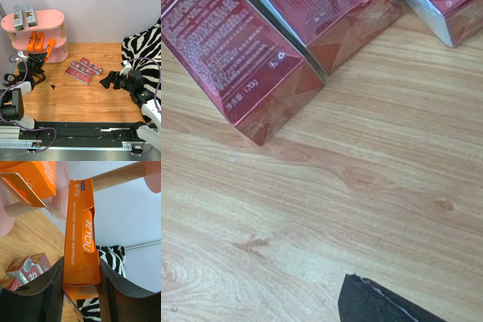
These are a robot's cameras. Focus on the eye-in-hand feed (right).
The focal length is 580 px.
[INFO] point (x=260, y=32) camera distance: 35 centimeters
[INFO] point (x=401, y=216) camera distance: 34 centimeters
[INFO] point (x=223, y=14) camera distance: 36 centimeters
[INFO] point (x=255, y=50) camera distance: 35 centimeters
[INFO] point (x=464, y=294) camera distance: 32 centimeters
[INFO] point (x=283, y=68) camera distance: 34 centimeters
